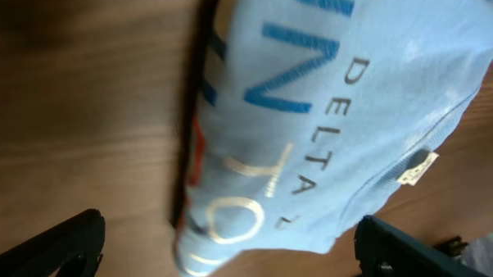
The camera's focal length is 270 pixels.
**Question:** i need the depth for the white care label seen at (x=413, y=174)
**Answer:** approximately 169 mm

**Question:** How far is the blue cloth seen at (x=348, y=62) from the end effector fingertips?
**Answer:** approximately 81 mm

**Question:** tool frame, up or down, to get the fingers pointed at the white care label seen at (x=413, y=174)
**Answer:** down

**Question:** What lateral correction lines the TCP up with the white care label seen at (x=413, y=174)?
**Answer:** 118 mm right

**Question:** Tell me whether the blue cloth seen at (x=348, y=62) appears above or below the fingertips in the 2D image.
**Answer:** above

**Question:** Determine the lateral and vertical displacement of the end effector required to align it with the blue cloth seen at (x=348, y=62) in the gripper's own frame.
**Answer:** 50 mm right and 49 mm up

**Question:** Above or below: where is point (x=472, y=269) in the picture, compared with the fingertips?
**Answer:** below

